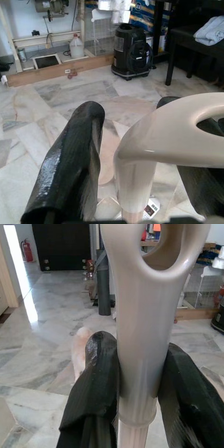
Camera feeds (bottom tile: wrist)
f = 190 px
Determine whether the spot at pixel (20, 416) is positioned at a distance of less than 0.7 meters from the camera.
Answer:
No
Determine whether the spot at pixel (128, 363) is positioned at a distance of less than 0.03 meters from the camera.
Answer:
No
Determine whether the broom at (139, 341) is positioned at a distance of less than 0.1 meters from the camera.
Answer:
Yes
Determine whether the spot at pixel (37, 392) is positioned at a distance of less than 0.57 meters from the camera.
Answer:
No
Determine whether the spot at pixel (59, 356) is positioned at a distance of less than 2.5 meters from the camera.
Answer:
Yes
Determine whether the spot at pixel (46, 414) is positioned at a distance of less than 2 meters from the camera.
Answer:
Yes
